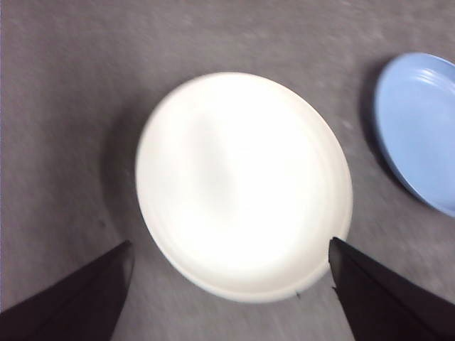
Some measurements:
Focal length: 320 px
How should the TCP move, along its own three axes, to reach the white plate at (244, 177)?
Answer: 0.4 inches right; 1.8 inches down; 7.4 inches forward
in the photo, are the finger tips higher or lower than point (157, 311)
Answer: higher
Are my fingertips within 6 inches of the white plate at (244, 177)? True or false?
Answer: false
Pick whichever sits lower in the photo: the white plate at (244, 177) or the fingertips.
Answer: the fingertips
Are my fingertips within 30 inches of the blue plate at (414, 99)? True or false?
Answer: true
